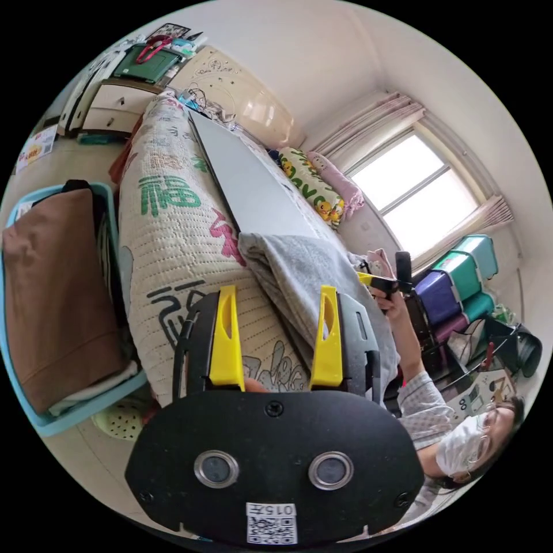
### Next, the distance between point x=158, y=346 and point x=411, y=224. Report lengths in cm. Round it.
About 255 cm.

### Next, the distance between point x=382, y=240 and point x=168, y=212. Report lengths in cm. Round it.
About 217 cm.

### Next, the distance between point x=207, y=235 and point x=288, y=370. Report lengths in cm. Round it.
About 21 cm.

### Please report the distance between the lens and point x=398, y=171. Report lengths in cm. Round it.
About 159 cm.

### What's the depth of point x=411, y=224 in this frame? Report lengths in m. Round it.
About 1.64 m.

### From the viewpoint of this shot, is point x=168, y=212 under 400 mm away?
Yes.

